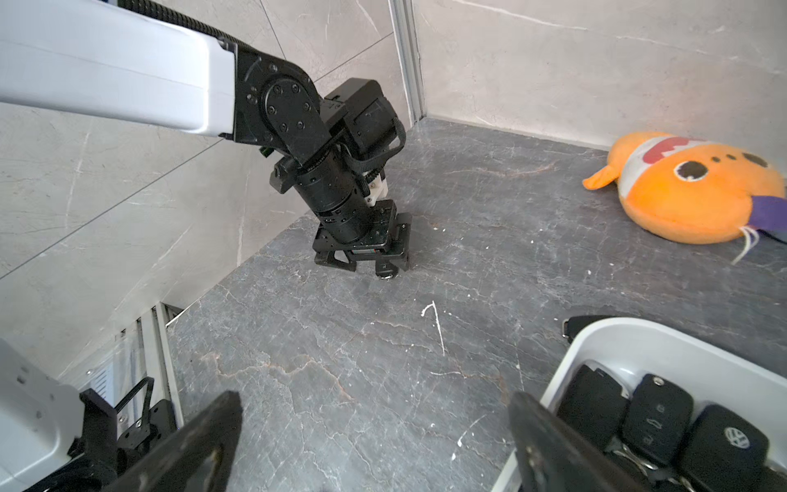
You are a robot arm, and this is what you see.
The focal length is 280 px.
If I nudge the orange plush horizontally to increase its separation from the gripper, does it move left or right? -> Right.
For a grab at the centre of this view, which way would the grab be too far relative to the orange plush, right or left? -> Left.
